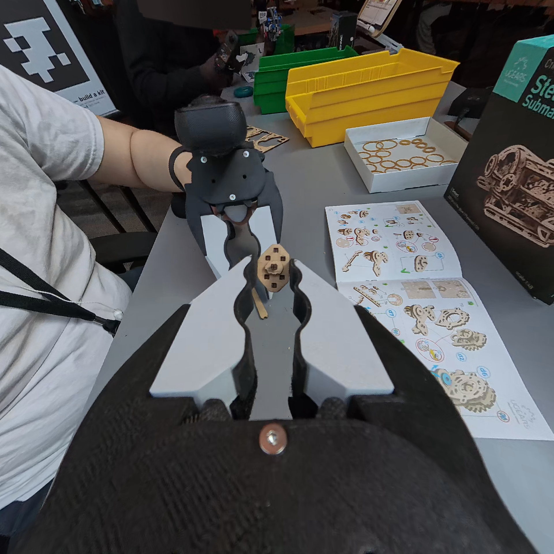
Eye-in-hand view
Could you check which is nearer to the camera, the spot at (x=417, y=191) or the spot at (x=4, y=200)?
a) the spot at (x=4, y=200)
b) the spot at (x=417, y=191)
a)

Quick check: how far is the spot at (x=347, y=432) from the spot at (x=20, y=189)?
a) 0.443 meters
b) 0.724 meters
a)

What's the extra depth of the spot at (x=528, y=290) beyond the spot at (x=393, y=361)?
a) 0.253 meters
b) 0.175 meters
b)

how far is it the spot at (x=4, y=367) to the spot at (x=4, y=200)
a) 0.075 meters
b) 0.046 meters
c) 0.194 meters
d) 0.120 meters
c)

